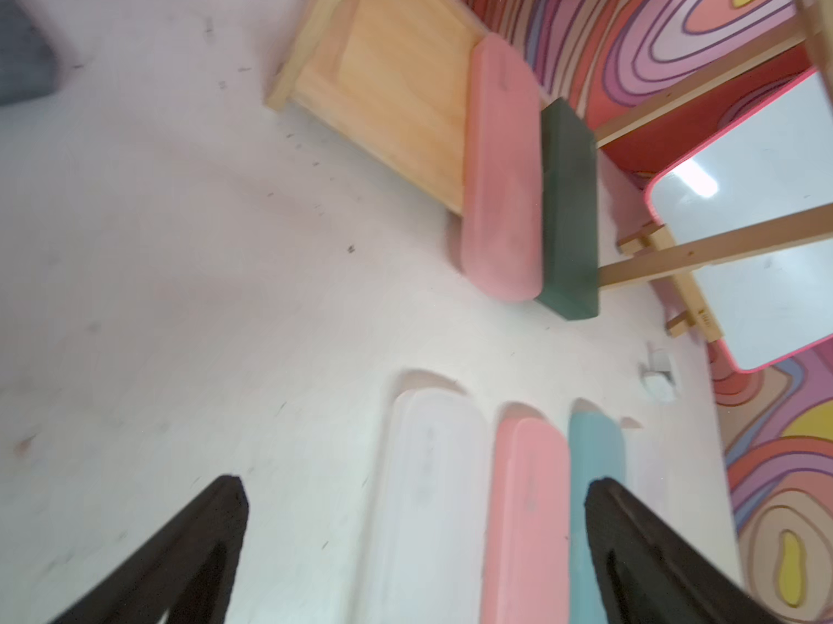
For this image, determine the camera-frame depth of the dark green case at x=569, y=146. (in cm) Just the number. 34.6
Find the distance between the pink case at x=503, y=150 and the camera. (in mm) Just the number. 287
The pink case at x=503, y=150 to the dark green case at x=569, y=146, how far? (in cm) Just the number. 10.0
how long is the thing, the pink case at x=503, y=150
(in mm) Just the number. 211
